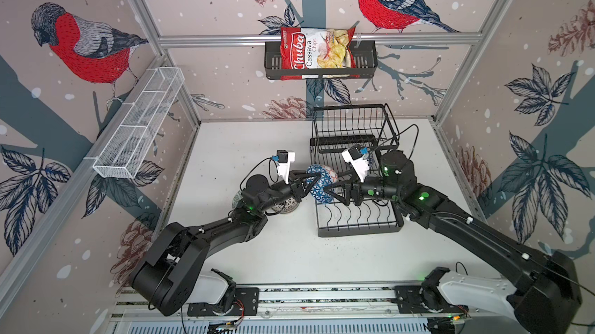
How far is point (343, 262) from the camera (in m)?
0.836
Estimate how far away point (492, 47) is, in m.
0.941
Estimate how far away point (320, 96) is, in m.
1.190
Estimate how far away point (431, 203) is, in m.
0.550
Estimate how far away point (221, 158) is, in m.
1.096
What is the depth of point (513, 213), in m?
0.831
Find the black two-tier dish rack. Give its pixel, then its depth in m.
(336, 218), 0.915 m
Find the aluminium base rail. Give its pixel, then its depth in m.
(355, 294), 1.329 m
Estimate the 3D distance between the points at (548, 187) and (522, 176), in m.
0.085
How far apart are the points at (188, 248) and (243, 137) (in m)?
0.797
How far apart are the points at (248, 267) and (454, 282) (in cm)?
58.6
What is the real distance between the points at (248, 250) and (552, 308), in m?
0.740
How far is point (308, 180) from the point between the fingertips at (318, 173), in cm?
3.7
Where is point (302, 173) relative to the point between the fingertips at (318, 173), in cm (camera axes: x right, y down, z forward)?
-4.9, -0.2, -0.5
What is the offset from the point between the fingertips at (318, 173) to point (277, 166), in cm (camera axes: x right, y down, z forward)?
-11.7, -2.8, -5.3
